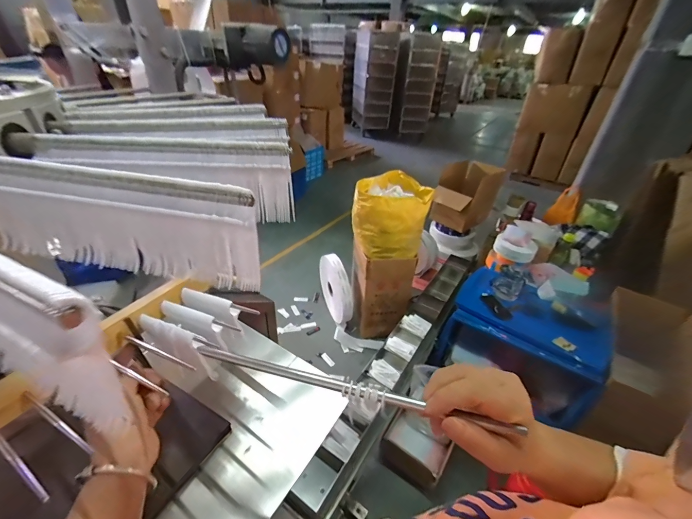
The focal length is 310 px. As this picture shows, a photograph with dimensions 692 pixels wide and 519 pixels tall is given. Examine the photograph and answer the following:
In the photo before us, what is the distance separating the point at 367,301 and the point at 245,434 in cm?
126.3

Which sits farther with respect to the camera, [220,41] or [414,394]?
[414,394]

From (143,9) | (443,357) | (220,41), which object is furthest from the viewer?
(443,357)

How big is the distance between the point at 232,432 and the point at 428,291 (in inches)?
57.17

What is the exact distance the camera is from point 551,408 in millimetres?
1510

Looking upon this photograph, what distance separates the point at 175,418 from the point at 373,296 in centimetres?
127.0

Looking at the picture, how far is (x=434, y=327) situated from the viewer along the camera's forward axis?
1.467 m

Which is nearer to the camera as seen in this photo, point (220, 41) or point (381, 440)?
point (220, 41)

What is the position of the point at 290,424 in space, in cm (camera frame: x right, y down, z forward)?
(-7.0, 20.6, 38.9)

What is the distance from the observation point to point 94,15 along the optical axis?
0.719 meters

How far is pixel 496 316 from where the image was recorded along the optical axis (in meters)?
1.457

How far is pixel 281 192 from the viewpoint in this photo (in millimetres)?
299

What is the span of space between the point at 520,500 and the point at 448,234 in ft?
6.578

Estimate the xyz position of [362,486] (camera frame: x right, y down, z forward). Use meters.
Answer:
(0.058, 0.813, 1.116)

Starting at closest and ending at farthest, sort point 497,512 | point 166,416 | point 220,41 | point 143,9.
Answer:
point 497,512, point 166,416, point 143,9, point 220,41

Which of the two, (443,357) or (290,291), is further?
(290,291)

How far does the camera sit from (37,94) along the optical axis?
0.296m

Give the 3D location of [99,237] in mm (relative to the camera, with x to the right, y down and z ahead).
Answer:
(-180, -16, 228)

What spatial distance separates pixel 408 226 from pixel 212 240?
49.24 inches

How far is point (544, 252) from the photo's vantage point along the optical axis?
1.751 meters

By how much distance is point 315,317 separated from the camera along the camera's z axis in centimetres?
187.0

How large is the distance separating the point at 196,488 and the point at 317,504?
2.565ft

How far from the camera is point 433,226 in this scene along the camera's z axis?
2.169 meters
